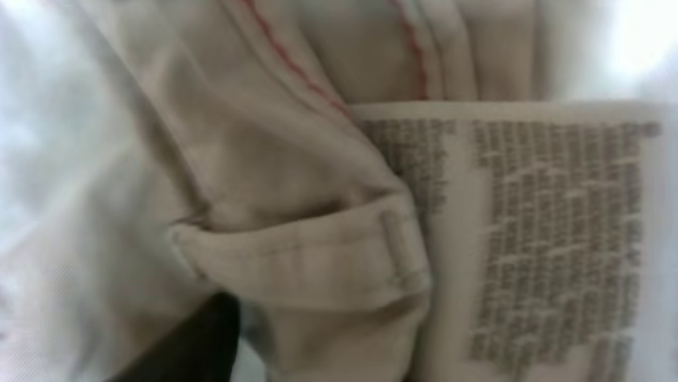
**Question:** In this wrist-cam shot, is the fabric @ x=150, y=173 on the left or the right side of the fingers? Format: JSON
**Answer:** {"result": "left"}

